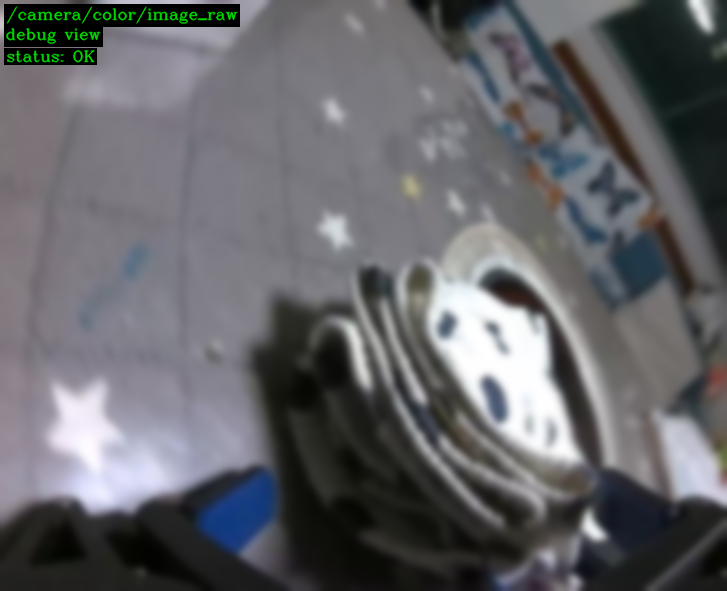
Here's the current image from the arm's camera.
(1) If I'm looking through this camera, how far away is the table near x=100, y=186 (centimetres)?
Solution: 15.8 cm from the camera.
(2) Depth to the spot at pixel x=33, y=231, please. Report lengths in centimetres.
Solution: About 13.2 cm.
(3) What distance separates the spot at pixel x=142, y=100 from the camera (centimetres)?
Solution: 18.6 cm.
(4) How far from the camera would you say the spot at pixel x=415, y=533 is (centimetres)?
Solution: 14.8 cm.
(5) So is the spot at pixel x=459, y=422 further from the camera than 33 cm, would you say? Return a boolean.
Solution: false
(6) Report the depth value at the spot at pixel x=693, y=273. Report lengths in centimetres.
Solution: That's 247.7 cm.
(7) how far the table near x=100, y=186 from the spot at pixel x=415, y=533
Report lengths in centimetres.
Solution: ~16.4 cm
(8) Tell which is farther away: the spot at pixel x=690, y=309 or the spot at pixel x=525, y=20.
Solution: My answer is the spot at pixel x=690, y=309.
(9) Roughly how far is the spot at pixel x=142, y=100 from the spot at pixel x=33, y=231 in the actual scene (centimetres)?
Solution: About 8.3 cm apart.
